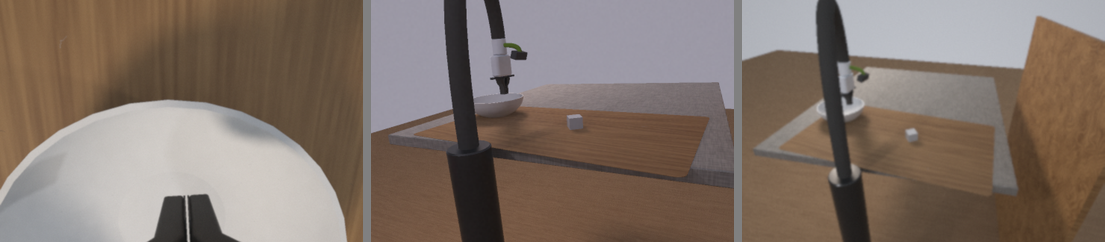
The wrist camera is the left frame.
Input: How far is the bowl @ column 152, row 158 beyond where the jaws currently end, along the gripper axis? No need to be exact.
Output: 0.07 m.
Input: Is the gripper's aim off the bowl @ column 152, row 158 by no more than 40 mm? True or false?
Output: True.
